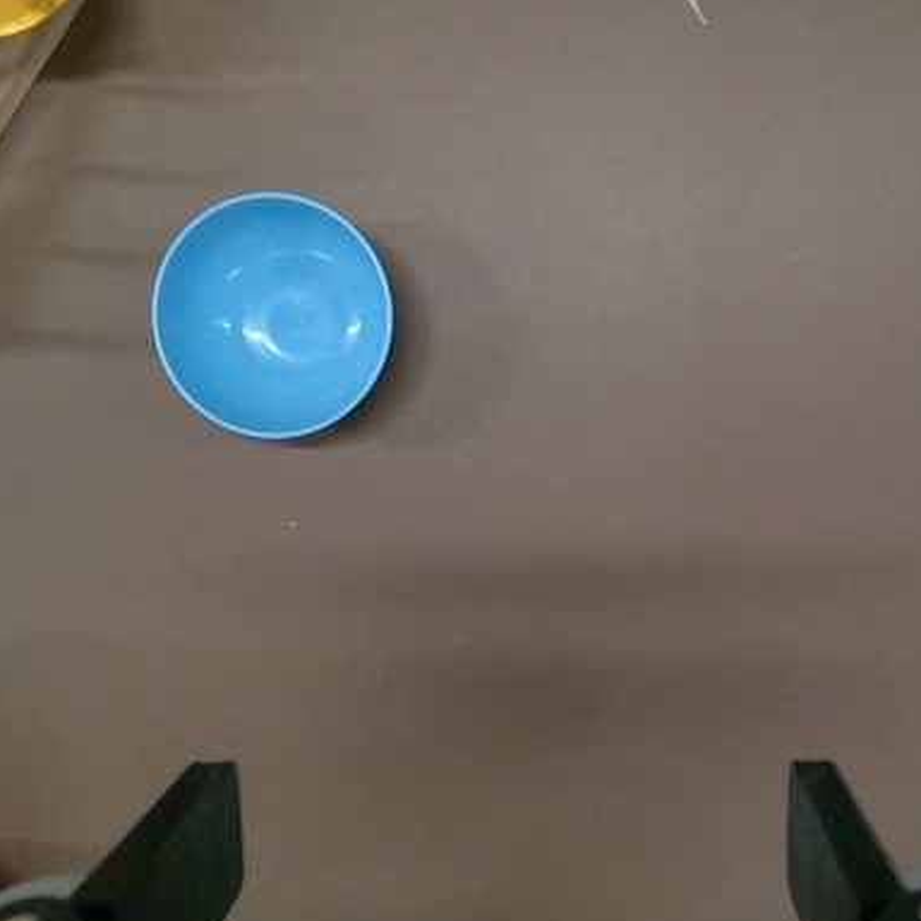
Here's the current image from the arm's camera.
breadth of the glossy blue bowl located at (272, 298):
133 mm.
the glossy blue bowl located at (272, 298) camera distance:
550 mm.
